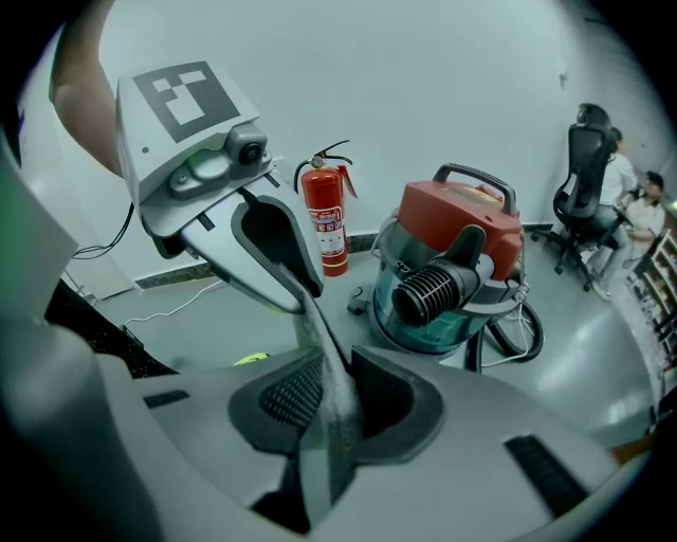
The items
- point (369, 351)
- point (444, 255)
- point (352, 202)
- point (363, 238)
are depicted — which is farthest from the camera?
point (363, 238)

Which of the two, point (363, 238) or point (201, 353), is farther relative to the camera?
point (363, 238)

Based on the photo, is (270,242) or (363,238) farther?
(363,238)

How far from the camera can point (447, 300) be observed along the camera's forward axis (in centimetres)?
13.8

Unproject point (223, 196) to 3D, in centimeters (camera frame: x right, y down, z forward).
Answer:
(-7.5, -4.8, 8.6)

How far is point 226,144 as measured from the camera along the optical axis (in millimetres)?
73

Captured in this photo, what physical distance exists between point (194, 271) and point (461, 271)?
1045mm

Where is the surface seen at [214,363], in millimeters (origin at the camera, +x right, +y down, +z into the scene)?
(-430, 329, 419)

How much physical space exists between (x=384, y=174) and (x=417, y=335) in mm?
554

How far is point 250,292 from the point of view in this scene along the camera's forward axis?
0.096 m

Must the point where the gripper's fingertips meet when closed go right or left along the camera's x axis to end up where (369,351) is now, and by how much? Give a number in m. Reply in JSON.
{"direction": "right", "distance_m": 0.028}

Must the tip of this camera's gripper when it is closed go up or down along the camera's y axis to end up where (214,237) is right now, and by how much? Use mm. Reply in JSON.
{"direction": "up", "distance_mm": 72}

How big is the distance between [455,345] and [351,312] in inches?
13.27

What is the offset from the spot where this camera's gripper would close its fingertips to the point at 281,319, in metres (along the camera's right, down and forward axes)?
(-0.197, 0.130, 0.437)

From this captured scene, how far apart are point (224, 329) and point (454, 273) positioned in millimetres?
703

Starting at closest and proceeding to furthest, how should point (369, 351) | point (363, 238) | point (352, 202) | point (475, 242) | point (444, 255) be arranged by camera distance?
point (369, 351)
point (475, 242)
point (444, 255)
point (352, 202)
point (363, 238)

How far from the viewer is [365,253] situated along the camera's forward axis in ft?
2.544

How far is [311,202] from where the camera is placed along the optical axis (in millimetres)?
471

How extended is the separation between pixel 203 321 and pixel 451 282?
810mm

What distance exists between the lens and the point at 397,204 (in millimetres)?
635

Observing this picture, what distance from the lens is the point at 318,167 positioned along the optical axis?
418mm

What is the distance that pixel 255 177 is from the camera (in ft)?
0.344

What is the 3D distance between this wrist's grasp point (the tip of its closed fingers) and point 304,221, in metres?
0.101

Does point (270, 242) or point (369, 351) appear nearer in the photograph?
point (369, 351)

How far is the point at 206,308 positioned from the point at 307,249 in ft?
2.416

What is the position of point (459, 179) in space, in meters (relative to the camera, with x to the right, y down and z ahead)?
(0.557, -0.411, 0.569)

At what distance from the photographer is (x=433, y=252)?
195 millimetres
